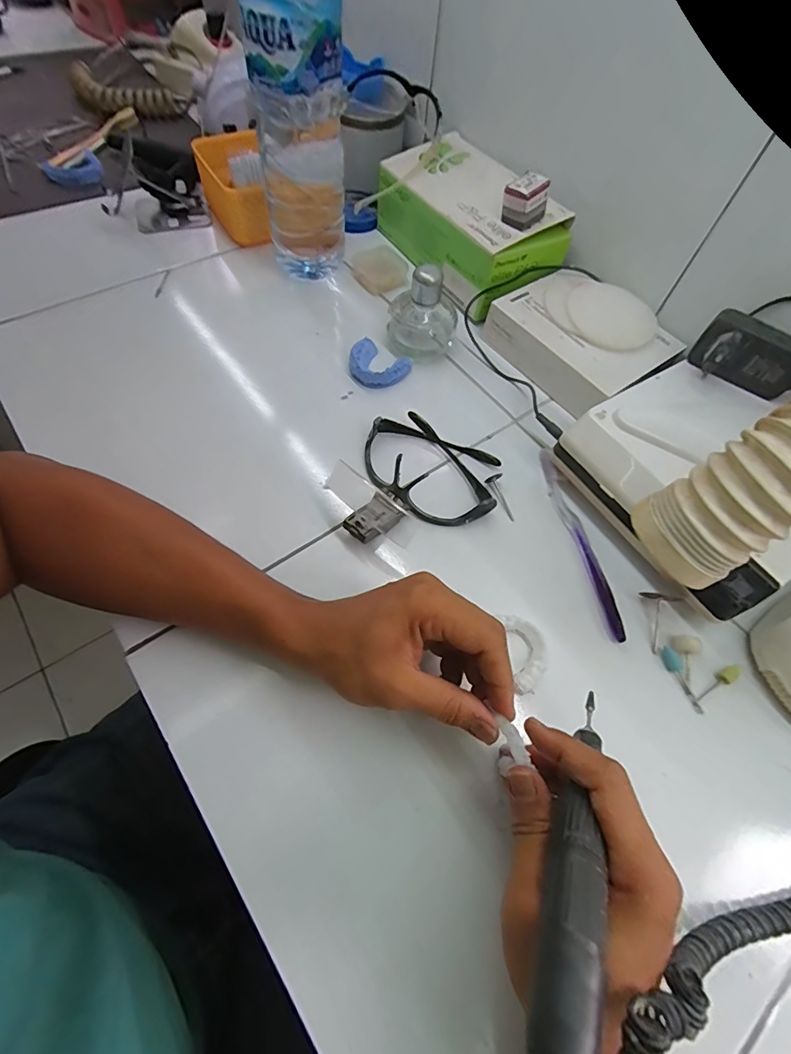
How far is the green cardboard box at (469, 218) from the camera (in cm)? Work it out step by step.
Opposite edges: (396, 154), (560, 266)
Real size ≈ 23.6 cm
Size in the image = sqrt((560 - 396)^2 + (266 - 154)^2) = 199 px
Focal length ≈ 460 px
Depth = focal length * real size / size in the image = 460 * 23.6 / 199 = 54.6 cm
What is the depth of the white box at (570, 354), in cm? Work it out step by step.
Opposite edges: (528, 283), (626, 388)
Real size ≈ 15.4 cm
Size in the image = sqrt((626 - 528)^2 + (388 - 283)^2) = 144 px
Depth = focal length * real size / size in the image = 460 * 15.4 / 144 = 49.2 cm
